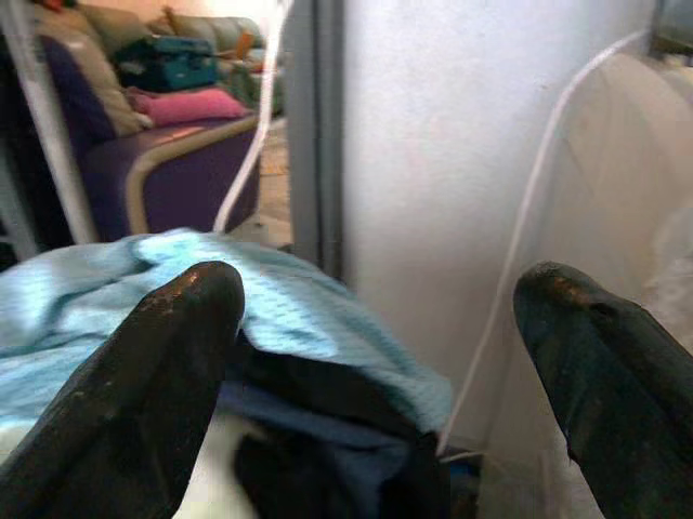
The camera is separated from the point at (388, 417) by 21.0 centimeters.
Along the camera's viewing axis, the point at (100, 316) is 20.8 centimeters out.
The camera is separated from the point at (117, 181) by 104.3 centimeters.
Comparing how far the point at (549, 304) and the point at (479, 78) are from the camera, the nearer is the point at (549, 304).
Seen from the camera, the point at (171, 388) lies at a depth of 6.8 centimeters.
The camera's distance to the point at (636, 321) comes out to 7.1 centimeters.
